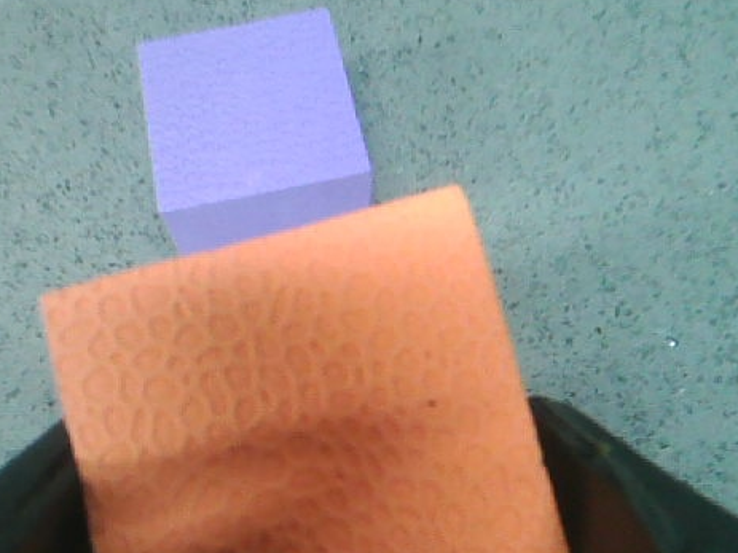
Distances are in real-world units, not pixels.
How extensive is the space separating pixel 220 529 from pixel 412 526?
2.3 centimetres

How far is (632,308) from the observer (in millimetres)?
263

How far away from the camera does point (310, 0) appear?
31.3 centimetres

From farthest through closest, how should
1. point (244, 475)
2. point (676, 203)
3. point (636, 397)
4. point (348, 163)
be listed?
point (676, 203) > point (636, 397) > point (348, 163) > point (244, 475)

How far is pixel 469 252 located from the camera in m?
0.10

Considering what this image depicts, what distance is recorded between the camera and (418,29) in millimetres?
308

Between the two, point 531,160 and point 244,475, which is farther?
point 531,160

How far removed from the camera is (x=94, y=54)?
30.4 centimetres

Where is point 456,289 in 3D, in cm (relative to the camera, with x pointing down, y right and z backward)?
(0.2, 1.1, -10.2)

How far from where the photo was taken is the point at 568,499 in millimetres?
100

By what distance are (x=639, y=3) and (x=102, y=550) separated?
29.5 cm

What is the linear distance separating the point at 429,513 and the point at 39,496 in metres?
0.04

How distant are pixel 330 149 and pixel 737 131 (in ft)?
0.53

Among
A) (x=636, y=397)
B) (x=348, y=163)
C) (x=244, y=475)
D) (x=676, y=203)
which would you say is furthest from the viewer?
(x=676, y=203)

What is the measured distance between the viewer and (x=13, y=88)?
29.7cm

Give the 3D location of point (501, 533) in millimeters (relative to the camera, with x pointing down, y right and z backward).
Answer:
(31, 16, -96)

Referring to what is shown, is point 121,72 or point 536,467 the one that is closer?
point 536,467

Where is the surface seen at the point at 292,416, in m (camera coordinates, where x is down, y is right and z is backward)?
(0.017, -0.009, -0.096)

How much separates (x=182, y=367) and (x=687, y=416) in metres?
0.20

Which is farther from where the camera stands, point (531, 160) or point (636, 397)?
point (531, 160)

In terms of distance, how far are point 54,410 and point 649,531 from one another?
0.692 feet

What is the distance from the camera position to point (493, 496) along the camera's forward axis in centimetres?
9.7

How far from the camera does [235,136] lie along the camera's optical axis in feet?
0.72
